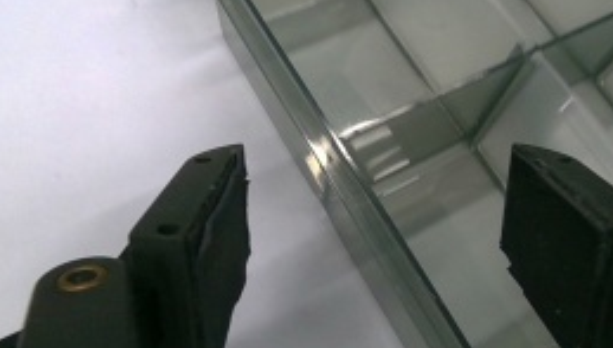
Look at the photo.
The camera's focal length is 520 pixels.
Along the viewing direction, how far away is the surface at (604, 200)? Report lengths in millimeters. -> Around 71 millimeters.
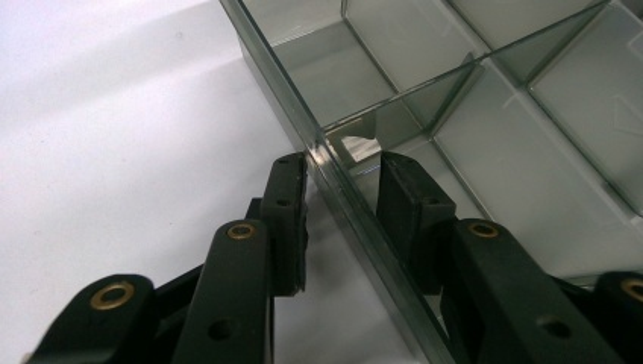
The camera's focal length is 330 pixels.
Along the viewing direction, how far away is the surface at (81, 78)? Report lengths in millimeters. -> Around 126 millimeters.
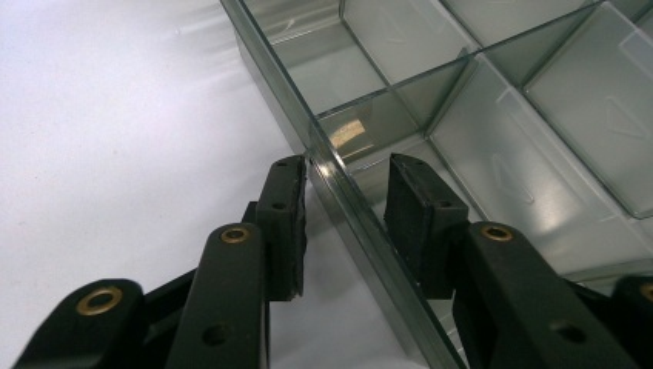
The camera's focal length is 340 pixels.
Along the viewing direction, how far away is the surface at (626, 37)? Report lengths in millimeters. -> Around 97 millimeters.
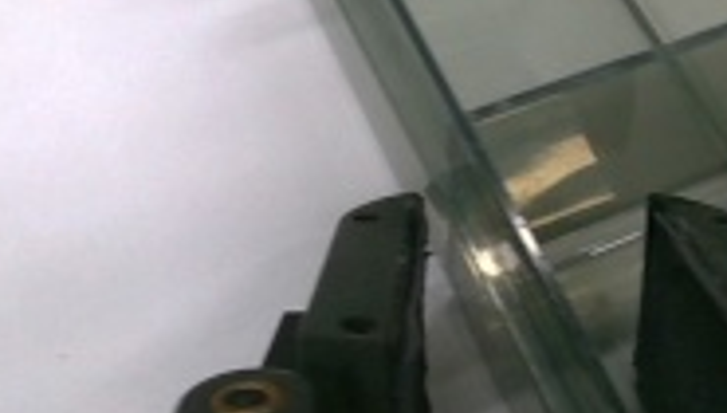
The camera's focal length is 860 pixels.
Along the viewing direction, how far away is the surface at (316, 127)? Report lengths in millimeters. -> Around 127 millimeters.
